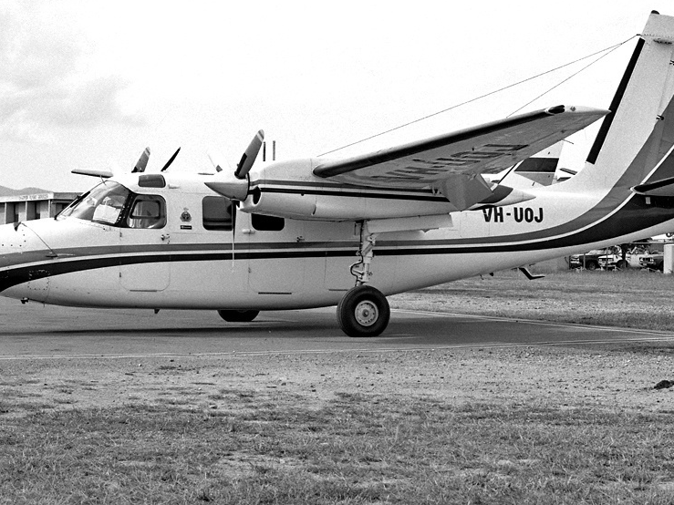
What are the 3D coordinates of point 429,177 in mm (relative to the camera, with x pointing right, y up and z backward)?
(1577, 1288, -16116)

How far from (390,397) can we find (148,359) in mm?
4245

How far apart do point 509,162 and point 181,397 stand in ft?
29.3

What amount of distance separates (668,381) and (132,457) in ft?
20.6

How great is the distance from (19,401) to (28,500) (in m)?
3.34

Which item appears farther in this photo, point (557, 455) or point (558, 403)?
point (558, 403)

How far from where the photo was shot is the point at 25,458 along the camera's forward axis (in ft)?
19.8

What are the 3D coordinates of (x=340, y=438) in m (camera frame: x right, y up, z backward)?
(0.03, -1.35, -6.91)

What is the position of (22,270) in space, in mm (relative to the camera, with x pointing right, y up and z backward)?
(-5220, -294, -15751)

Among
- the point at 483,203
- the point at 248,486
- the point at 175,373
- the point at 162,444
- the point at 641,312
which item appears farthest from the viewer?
the point at 641,312

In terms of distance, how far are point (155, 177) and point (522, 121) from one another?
6719 millimetres

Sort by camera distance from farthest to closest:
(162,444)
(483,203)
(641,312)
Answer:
(641,312) → (483,203) → (162,444)

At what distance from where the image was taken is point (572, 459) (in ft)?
20.5

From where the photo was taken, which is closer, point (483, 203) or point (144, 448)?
point (144, 448)

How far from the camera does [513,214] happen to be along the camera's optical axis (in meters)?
18.6

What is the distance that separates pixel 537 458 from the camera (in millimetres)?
6308

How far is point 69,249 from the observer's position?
52.4 feet

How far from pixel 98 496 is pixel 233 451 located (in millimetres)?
1316

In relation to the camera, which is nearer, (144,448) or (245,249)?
(144,448)

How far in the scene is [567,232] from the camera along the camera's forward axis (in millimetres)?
18835

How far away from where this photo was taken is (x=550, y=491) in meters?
5.46

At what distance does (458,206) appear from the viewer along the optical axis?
55.1ft

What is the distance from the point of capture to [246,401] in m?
8.57
